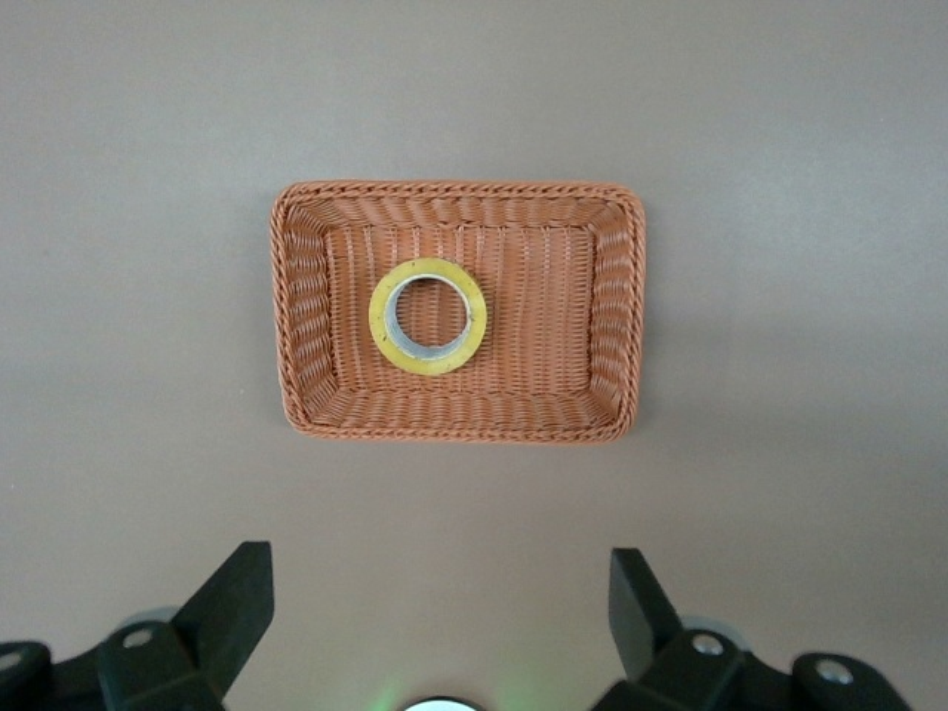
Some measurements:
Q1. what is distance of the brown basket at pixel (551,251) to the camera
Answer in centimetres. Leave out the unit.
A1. 58.2

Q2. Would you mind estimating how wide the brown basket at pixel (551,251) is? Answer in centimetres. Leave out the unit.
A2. 24.2

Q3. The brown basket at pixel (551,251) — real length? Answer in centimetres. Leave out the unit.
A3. 34.5

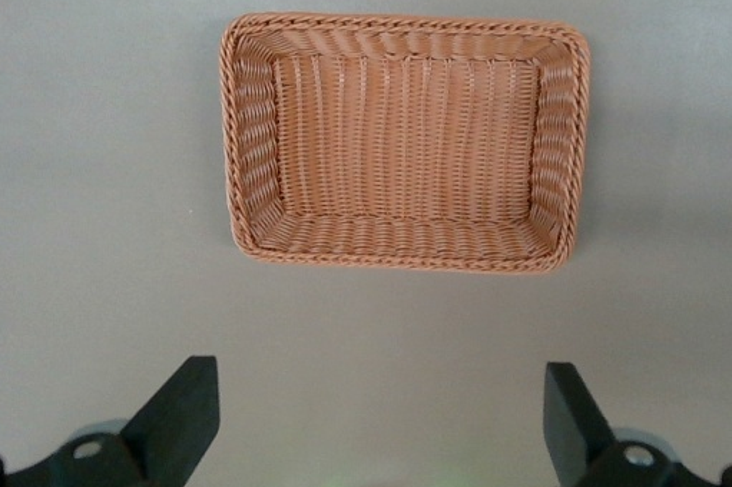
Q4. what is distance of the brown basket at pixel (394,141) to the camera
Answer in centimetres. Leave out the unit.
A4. 59.0

